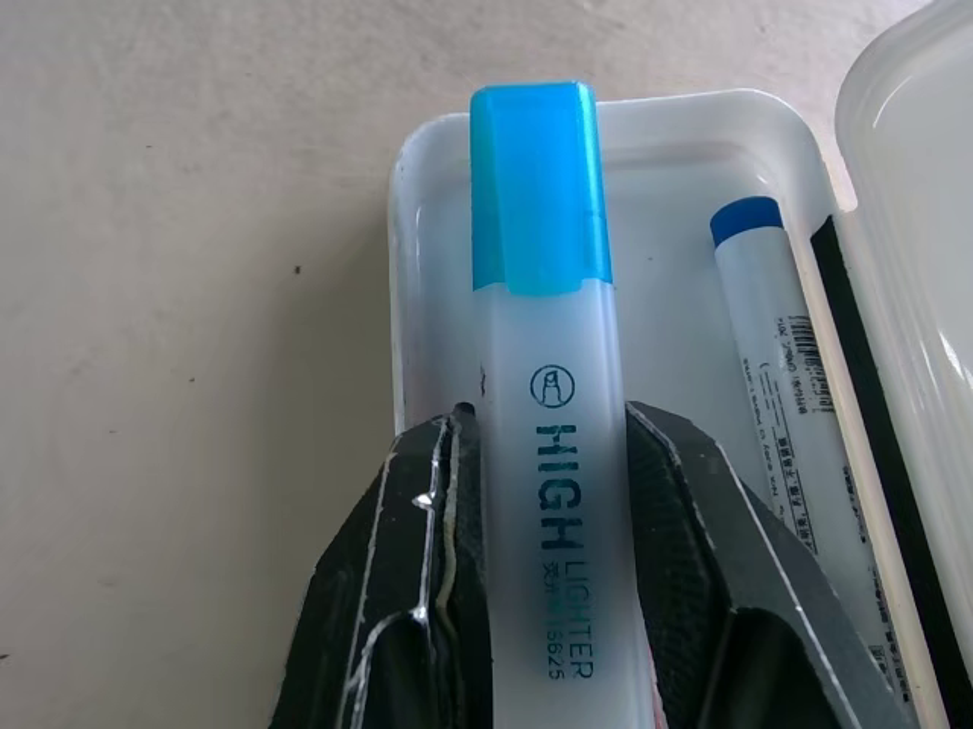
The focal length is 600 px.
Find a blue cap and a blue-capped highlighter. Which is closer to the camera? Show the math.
Blue cap: pixel (747, 219), depth ≈ 11.9 cm
Blue-capped highlighter: pixel (534, 230), depth ≈ 9.3 cm
Comparison: 9.3 < 11.9
Closer: blue-capped highlighter
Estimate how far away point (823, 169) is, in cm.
12.2
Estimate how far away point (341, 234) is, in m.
0.14
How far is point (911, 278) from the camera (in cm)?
9.9
